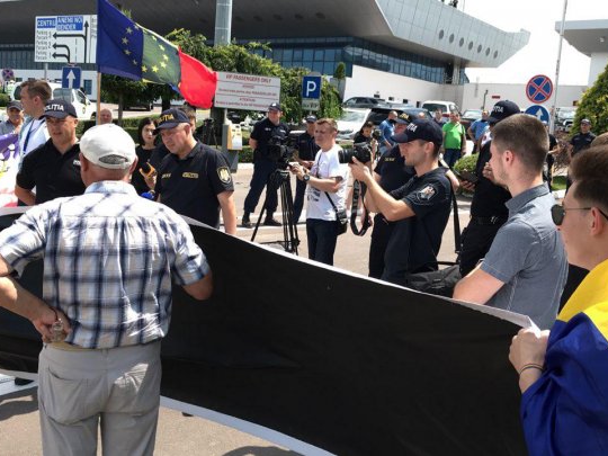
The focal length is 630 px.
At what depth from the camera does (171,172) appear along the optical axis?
4916mm

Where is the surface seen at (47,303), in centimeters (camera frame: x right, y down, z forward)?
(-97, 29, 240)

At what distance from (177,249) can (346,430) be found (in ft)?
3.70

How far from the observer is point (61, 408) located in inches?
93.9

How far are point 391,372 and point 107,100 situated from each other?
21.4m

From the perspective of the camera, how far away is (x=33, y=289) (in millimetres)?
3493

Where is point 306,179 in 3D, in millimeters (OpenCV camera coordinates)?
(28, -469, 6105)

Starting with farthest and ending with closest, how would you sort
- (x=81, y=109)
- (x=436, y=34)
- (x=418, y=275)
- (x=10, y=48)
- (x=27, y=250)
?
1. (x=10, y=48)
2. (x=436, y=34)
3. (x=81, y=109)
4. (x=418, y=275)
5. (x=27, y=250)

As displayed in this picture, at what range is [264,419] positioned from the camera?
3130mm

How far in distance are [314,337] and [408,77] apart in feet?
195

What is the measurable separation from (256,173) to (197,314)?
7.43 meters

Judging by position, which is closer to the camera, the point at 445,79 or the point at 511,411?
the point at 511,411

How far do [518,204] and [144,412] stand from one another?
185 cm

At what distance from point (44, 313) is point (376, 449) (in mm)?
1493

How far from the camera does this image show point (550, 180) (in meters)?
6.24

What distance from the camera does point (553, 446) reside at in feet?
4.50

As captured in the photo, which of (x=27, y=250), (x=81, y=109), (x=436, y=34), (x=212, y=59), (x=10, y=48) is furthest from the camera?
(x=10, y=48)

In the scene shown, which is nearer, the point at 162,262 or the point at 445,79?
the point at 162,262

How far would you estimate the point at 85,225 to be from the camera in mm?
2311

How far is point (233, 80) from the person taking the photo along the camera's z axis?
15549 millimetres

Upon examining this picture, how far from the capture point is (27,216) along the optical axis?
2336 millimetres

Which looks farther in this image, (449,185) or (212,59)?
(212,59)

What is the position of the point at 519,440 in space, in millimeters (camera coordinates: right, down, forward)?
(798, 787, 2330)
